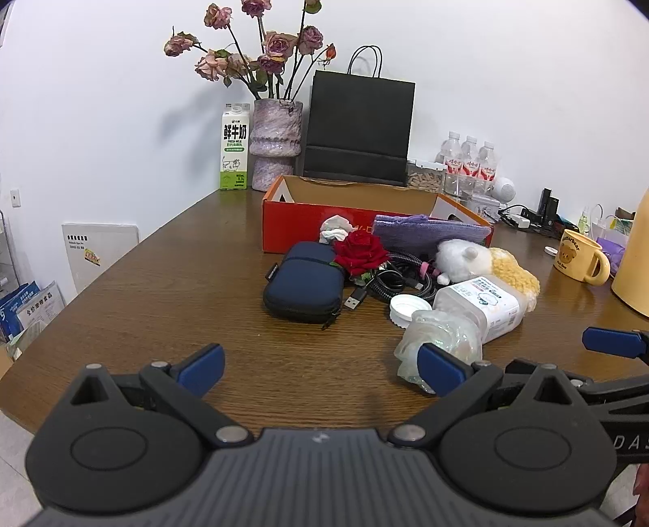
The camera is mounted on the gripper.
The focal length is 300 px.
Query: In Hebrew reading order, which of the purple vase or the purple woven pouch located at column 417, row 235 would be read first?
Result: the purple woven pouch
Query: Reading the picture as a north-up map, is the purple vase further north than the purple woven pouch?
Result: yes
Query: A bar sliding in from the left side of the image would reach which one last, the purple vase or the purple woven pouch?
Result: the purple woven pouch
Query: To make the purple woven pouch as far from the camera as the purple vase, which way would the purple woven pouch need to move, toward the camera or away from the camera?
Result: away from the camera
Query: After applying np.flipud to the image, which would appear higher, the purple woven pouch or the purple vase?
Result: the purple woven pouch
